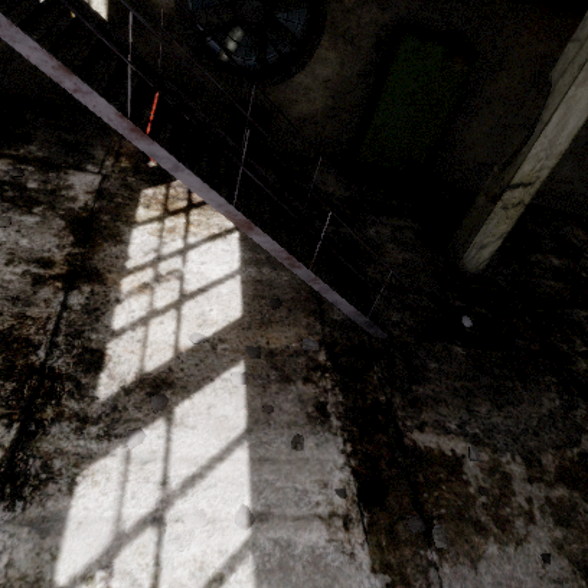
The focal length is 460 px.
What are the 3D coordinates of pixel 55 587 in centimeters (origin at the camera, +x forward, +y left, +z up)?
(300, 153, -190)

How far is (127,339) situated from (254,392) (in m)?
1.35

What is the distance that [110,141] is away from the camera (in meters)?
7.20

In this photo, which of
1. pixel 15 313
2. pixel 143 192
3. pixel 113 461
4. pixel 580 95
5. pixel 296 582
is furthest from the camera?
pixel 143 192

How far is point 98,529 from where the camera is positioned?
330cm

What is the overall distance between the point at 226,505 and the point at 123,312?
2.26m

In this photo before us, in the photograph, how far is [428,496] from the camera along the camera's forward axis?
4.12m

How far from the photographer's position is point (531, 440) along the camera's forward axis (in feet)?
16.2

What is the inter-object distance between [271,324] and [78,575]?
2882 millimetres

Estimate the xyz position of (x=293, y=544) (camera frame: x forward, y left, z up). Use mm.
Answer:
(3535, 1, -1949)

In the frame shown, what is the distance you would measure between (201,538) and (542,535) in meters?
3.10

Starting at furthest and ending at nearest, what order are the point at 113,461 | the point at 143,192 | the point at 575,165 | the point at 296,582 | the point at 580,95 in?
the point at 575,165
the point at 143,192
the point at 580,95
the point at 113,461
the point at 296,582

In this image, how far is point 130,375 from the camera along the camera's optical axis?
4290mm

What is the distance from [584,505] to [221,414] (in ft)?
12.3

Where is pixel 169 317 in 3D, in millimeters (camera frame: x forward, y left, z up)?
(4919, 1302, -255)

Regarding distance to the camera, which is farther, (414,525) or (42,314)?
(42,314)

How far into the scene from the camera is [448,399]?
506 cm

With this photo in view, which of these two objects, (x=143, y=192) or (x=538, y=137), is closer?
(x=538, y=137)

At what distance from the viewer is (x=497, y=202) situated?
6161 millimetres

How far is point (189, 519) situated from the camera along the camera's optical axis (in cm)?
347

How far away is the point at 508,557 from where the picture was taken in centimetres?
387

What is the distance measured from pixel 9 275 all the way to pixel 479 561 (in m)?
5.17

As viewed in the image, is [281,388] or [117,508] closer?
[117,508]
